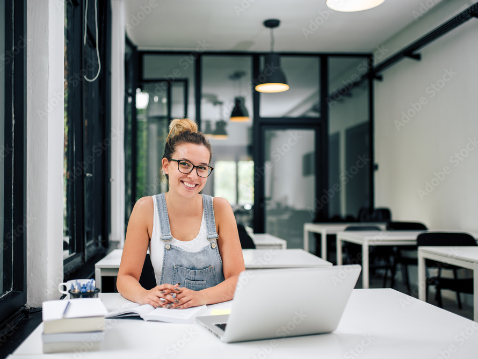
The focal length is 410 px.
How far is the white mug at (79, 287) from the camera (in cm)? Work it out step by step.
Edges: (58, 288), (95, 284)
True span ~ 10.9 cm
Apparent span = sqrt((95 - 58)**2 + (288 - 284)**2) = 37 px
Distance = focal length * true span / apparent span = 410 * 10.9 / 37 = 120.8 cm
